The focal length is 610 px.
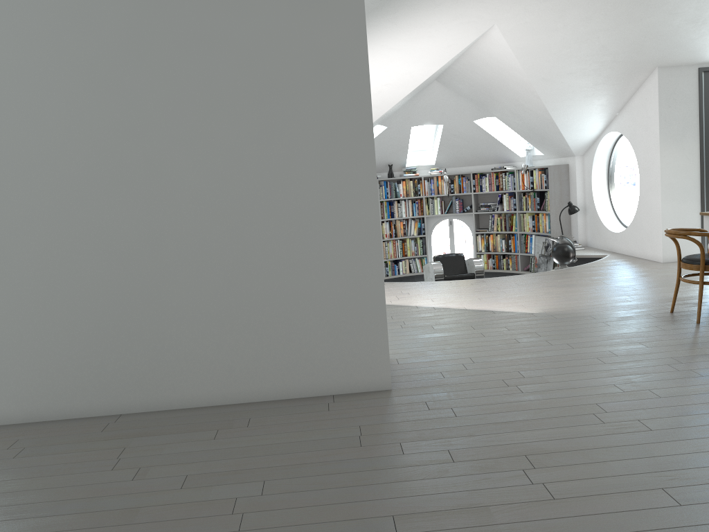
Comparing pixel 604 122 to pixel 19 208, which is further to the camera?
pixel 604 122

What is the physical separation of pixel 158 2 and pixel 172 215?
1.22 metres

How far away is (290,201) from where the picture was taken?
3.67 m

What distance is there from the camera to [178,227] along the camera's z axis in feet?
12.0

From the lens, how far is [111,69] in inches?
139

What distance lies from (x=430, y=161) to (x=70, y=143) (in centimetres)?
910

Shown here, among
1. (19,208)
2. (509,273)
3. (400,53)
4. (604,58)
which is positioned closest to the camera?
(19,208)

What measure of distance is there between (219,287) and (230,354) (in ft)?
1.36

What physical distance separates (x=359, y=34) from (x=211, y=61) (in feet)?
2.87

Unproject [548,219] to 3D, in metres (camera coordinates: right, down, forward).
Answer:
(3.31, -0.47, 10.47)

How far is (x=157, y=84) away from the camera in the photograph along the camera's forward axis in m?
3.56

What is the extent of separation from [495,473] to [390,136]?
347 inches

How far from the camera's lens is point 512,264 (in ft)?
37.6

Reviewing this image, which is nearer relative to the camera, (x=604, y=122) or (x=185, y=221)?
(x=185, y=221)

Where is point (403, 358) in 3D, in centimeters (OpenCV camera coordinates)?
(36, 81, 447)

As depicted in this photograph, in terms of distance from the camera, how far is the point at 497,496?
8.06ft

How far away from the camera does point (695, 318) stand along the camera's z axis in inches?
196

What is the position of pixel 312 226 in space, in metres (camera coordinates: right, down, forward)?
(-0.25, -0.12, 3.69)

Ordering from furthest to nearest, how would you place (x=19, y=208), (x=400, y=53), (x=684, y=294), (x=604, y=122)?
(x=604, y=122)
(x=400, y=53)
(x=684, y=294)
(x=19, y=208)

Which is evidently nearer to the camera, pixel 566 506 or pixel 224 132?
pixel 566 506

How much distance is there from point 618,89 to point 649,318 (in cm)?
413

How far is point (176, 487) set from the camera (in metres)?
2.74

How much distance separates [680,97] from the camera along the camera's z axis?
25.1 ft
